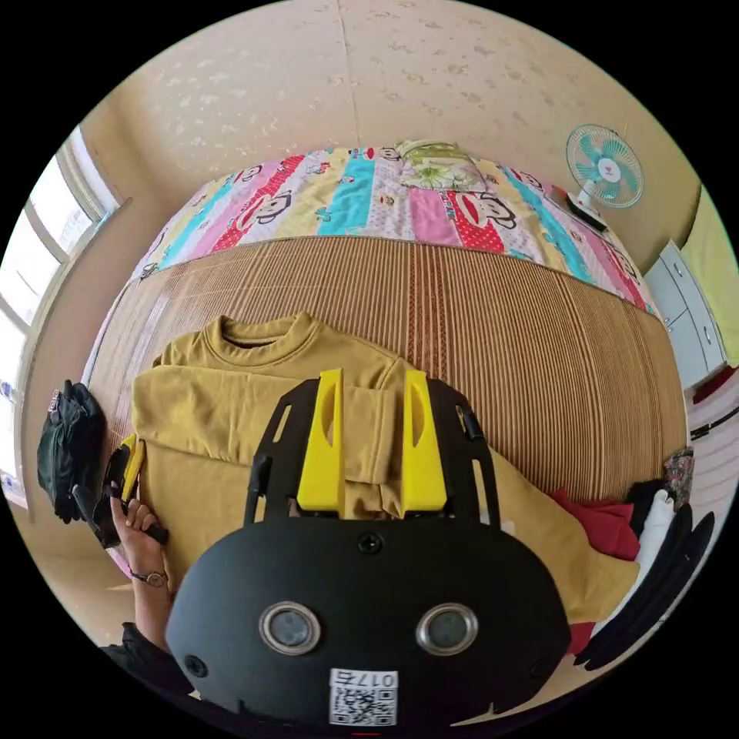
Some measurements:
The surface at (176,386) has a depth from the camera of 328 mm.
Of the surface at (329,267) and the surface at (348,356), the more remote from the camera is the surface at (329,267).
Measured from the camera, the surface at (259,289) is 419 mm away.
